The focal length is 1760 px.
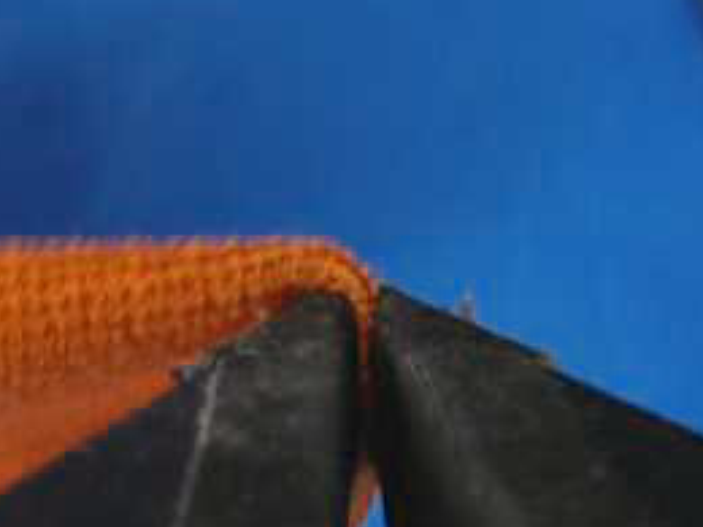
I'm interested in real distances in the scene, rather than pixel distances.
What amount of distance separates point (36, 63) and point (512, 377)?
0.24 m

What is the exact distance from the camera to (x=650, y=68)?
375 millimetres

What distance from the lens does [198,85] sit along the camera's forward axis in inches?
13.86

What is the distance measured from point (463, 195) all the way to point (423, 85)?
25mm

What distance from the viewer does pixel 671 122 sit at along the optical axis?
37.2 cm

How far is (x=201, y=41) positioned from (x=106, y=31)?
19 mm

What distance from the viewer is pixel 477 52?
0.37 metres

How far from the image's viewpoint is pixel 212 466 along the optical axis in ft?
0.33

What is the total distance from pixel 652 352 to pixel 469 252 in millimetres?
41

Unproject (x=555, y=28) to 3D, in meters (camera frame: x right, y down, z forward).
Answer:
(0.043, -0.050, 0.374)

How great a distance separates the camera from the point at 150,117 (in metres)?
0.35

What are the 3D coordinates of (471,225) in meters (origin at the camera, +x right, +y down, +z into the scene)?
(0.024, -0.008, 0.353)

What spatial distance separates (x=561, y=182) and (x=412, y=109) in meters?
0.03

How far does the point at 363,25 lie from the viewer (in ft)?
1.20

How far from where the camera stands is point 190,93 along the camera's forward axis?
0.35 meters

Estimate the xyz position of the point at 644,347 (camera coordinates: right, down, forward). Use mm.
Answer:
(58, 17, 352)

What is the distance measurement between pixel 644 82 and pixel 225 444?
11.09 inches

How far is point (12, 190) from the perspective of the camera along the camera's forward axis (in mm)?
336
